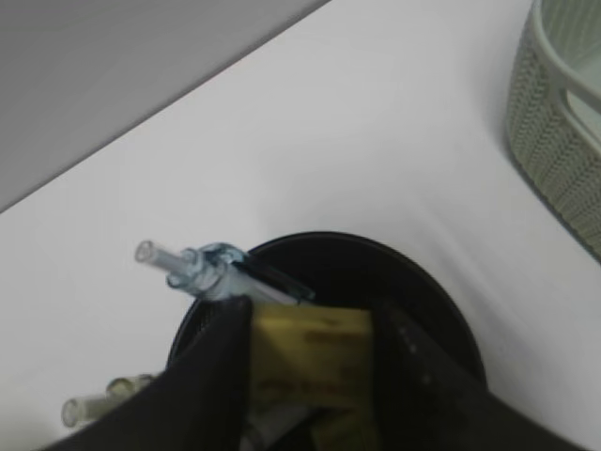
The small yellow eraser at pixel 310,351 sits 10.9 centimeters from the camera.
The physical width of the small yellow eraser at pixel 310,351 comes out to 2.8 centimeters.
